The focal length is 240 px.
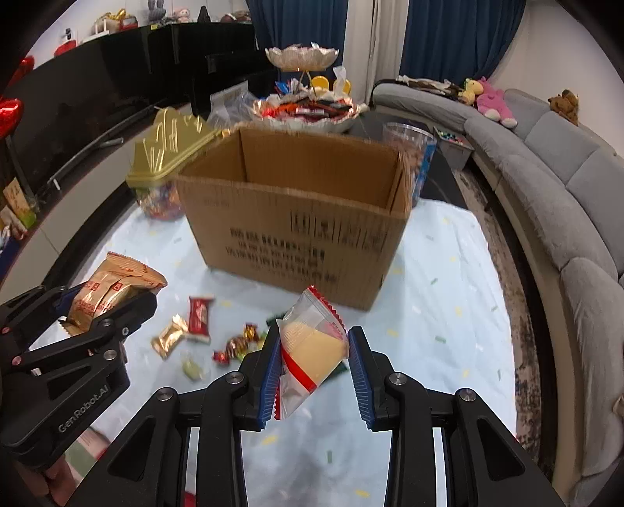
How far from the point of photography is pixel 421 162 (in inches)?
13.64

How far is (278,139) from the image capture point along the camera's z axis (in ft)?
0.949

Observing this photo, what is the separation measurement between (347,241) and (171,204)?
342 mm

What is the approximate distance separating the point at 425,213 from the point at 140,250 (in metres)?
0.523

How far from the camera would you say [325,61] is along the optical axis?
17.36 inches

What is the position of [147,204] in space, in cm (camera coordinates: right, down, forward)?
(-31.7, -12.0, 36.2)

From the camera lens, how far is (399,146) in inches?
13.34

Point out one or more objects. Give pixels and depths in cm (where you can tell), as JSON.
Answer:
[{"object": "open brown cardboard box", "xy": [300, 218], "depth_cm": 19.8}, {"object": "clear red-edged cake sachet", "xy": [310, 347]}]

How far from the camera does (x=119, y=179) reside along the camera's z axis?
3.016 feet

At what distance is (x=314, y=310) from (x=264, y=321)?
0.566 feet

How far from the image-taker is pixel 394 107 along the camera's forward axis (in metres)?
1.469

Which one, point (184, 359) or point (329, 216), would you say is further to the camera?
point (184, 359)

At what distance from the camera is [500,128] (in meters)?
1.181

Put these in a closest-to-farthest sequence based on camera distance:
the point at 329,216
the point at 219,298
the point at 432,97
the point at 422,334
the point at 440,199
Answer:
the point at 329,216
the point at 422,334
the point at 219,298
the point at 440,199
the point at 432,97

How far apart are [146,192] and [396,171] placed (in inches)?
16.12

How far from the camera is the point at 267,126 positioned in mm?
455

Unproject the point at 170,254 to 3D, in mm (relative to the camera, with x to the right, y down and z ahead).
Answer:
(-233, -23, 335)

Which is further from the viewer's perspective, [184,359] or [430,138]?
[430,138]
